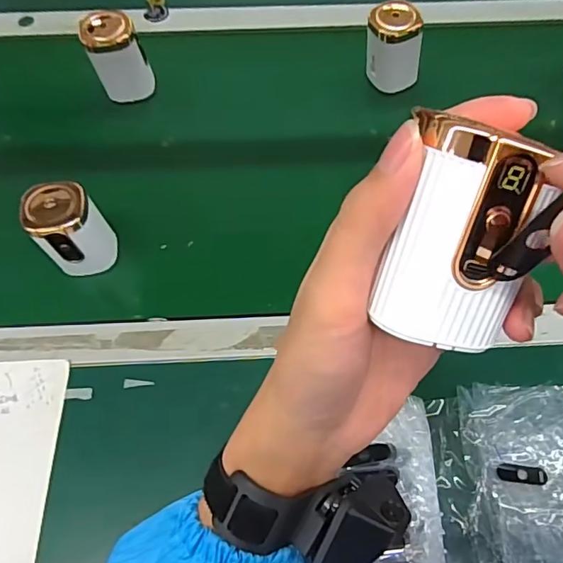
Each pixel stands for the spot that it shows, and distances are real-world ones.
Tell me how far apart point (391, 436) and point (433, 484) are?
49mm

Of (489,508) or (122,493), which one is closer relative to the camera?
(489,508)

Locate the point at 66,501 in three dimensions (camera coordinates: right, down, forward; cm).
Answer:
(-17.0, 18.1, 42.8)

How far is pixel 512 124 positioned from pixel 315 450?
6.17 inches

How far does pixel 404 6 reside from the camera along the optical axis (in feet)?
1.922

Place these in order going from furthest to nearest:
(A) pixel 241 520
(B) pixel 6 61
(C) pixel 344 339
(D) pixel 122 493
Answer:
(B) pixel 6 61 → (D) pixel 122 493 → (A) pixel 241 520 → (C) pixel 344 339

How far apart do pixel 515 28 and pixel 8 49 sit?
0.657 meters

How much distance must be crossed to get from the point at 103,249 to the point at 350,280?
40.1cm

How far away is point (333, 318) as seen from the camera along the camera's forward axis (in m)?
0.181

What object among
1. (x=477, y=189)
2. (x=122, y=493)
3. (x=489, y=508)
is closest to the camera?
(x=477, y=189)

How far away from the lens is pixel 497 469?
1.231ft

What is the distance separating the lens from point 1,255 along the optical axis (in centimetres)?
87.8

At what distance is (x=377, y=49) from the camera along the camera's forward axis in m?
0.609

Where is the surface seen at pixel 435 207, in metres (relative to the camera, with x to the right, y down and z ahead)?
(0.051, -0.023, 0.163)

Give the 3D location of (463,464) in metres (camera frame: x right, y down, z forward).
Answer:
(0.148, 0.149, 0.381)

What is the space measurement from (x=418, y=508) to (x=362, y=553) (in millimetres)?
53

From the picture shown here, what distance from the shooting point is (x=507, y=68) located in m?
0.657

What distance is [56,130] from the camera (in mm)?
872

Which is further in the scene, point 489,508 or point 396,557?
point 489,508

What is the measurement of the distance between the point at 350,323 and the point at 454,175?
2.38 inches

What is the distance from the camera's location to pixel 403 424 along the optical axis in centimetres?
39.6

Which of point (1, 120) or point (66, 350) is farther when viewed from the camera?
point (1, 120)

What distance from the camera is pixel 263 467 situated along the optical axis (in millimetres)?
226
